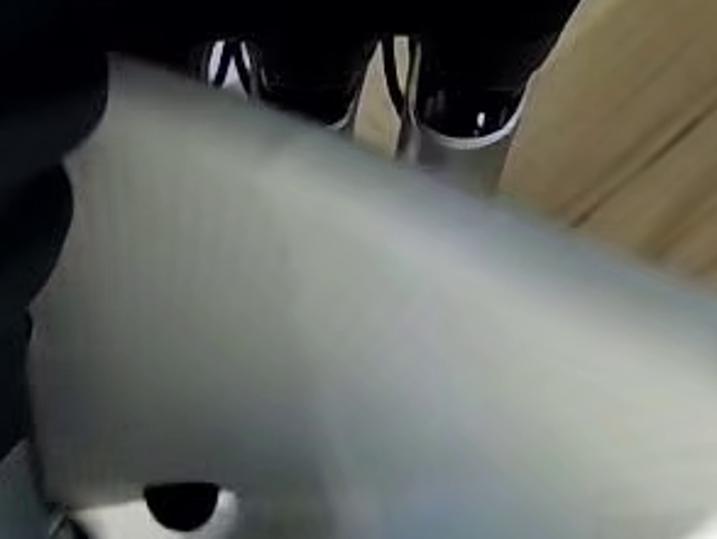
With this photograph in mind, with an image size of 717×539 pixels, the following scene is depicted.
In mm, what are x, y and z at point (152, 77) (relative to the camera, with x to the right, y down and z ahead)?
(-20, -18, 78)

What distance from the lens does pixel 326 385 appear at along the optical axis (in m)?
0.093

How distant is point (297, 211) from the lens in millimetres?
83

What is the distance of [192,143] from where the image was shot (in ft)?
0.257

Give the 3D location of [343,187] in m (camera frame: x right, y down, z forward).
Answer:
(-0.002, -0.008, 0.084)

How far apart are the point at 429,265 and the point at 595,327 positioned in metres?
0.021

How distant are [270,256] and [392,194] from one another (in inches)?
0.56

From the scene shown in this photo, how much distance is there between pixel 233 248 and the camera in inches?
3.29

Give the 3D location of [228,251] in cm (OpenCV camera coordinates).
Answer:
(-1.4, -0.2, 8.4)

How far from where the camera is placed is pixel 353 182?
0.276 ft

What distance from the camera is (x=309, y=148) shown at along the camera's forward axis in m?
0.083

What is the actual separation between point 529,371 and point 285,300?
0.097ft

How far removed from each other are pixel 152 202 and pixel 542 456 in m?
0.055

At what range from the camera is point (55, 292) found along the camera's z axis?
8.3cm

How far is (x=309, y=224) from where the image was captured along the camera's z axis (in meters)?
0.083

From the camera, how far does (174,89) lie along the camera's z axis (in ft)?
0.258
